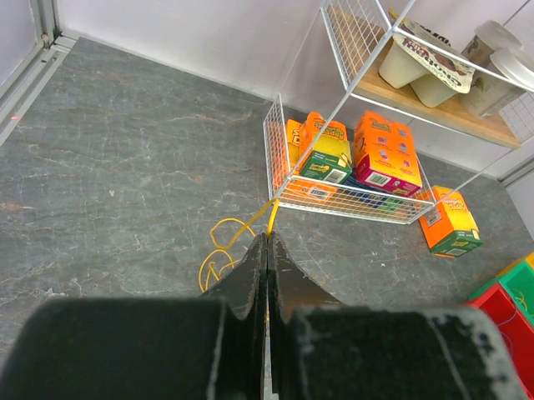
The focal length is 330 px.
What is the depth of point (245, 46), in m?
0.649
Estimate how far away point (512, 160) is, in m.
0.905
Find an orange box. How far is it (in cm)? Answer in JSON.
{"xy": [386, 162], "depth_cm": 54.2}
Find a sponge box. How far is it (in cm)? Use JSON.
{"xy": [449, 227], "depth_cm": 60.6}
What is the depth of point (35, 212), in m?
0.401
